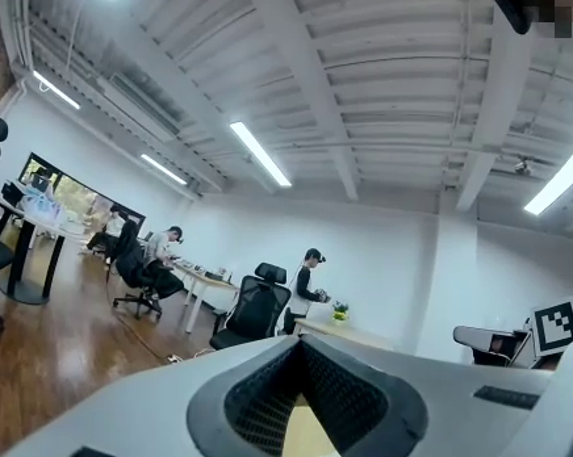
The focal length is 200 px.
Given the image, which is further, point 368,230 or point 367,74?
point 368,230

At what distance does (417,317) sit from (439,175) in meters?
1.829

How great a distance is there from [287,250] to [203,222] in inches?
97.26

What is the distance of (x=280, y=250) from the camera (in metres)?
3.319

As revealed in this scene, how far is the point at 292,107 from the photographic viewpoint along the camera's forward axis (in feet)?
6.727

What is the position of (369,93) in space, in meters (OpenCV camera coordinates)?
(0.758, -1.267, 1.557)

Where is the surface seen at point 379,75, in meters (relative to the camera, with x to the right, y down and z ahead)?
(0.767, -1.319, 1.349)

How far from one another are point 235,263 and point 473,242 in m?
3.752

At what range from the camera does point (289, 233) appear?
10.999 feet

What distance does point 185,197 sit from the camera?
16.737 feet

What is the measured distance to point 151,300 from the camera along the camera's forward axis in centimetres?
215.3

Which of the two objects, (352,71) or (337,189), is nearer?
(352,71)

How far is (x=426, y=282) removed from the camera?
2122 mm

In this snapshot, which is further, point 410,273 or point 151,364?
point 410,273

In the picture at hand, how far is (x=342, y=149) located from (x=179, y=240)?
2.459 m

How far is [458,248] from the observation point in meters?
1.934

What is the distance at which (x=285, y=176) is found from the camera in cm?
253.2
